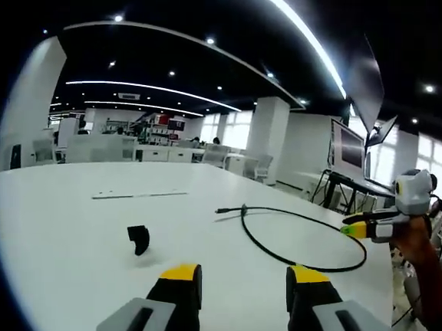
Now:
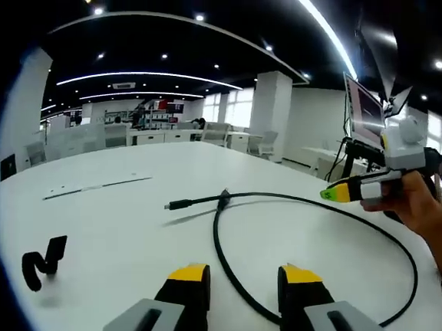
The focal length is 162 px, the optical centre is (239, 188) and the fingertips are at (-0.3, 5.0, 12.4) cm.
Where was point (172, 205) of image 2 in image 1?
[219, 211]
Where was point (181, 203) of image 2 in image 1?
[225, 209]
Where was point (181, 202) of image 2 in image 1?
[225, 209]
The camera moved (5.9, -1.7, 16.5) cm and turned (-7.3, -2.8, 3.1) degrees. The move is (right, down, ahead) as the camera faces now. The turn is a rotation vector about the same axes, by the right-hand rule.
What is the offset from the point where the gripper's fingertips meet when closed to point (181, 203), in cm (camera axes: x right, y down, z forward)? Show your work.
Match in image 1: (225, 209)
Lens distortion: small
Without the rotation = (225, 209) rotated by (7.3, 2.8, -3.1) degrees = (234, 189)
Disparity in x = 234 - 181 = 53 px
Pixels from centre = 234 - 239 = -5 px
Depth = (focal length · move right - pixels from centre · move ahead) / disparity = (162 · 5.9 - (-5) · 16.5) / 53 = (955.8 - (-82.5)) / 53 = 1038.3 / 53 = 19.6 cm
Right of the camera ≈ -7.4 cm
Down from the camera ≈ 1.9 cm
From the fingertips = (right, down, depth) - fingertips = (-7.4, 1.9, 19.6) - (-0.3, 5.0, 12.4) = (-7.1, -3.1, 7.2) cm
Would closing now pinch that exact spot? no
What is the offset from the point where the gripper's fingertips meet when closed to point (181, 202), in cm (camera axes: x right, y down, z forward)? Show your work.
Match in image 1: (225, 209)
Lens distortion: small
Without the rotation = (225, 209) rotated by (7.3, 2.8, -3.1) degrees = (234, 189)
Disparity in x = 234 - 181 = 53 px
Pixels from centre = 234 - 239 = -5 px
Depth = (focal length · move right - pixels from centre · move ahead) / disparity = (162 · 5.9 - (-5) · 16.5) / 53 = (955.8 - (-82.5)) / 53 = 1038.3 / 53 = 19.6 cm
Right of the camera ≈ -7.4 cm
Down from the camera ≈ 1.8 cm
From the fingertips = (right, down, depth) - fingertips = (-7.4, 1.8, 19.6) - (-0.3, 5.0, 12.4) = (-7.1, -3.2, 7.2) cm
Would closing now pinch that exact spot? no
